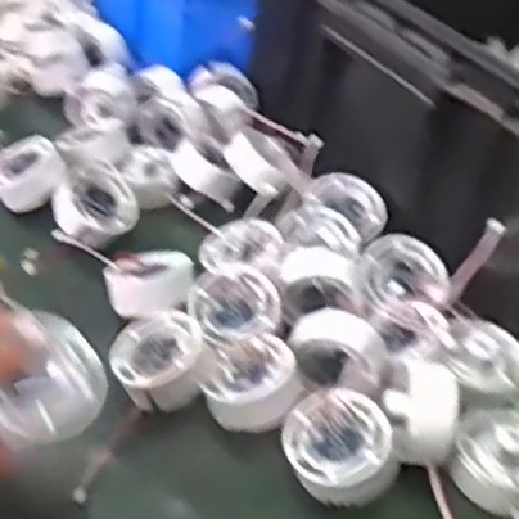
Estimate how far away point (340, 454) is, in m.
0.447
